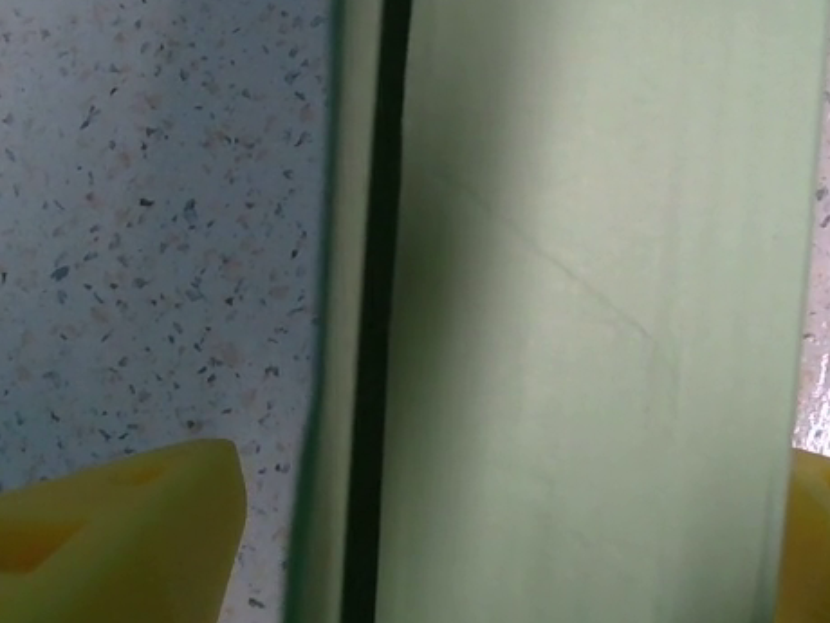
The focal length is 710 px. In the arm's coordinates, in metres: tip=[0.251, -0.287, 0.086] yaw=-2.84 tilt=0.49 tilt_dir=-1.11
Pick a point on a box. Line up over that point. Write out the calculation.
Box: pixel (607, 204)
Where the gripper would land: (489, 479)
Gap right in the image: about 0.013 m
Gap up in the image: about 0.036 m
Image right, in the arm's axes = (cos(yaw), sin(yaw)) = (cos(-2.84), sin(-2.84)) = (-0.955, -0.297)
Image up, in the arm's axes = (-sin(yaw), cos(yaw)) = (0.297, -0.955)
Move = gap right * image right + gap up * image up = 0.013 * (-0.955, -0.297) + 0.036 * (0.297, -0.955) = (-0.002, -0.038) m
New position = tip + move = (0.251, -0.287) + (-0.002, -0.038) = (0.249, -0.325) m
Length of the move = sqrt((-0.002)^2 + (-0.038)^2) = 0.038 m
Lined up to begin with (within 0.02 m)? 0.038 >= 0.02, so no
